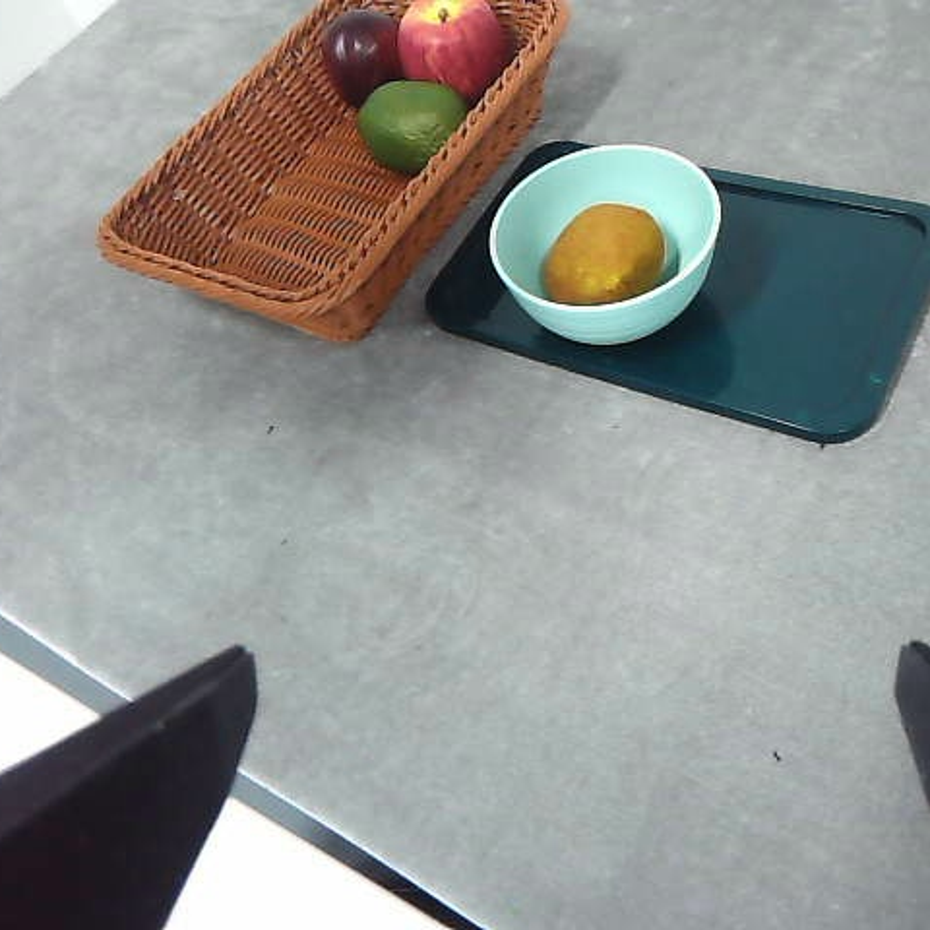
The side offset from the fingertips to the mint-green bowl at (686, 194) works out to 0.059 meters to the right.
The orange-brown fruit at (603, 254) is located 0.359 meters from the end effector's fingertips.
The lateral offset of the plate at (822, 291) from the gripper fingertips is 0.133 meters to the right.
The fingertips would draw even with the mint-green bowl at (686, 194) after a forward move of 0.381 meters.
The camera sees the plate at (822, 291) at a depth of 0.473 meters.
Seen from the wrist camera, the mint-green bowl at (686, 194) sits off the gripper axis vertically, at 0.037 meters up.
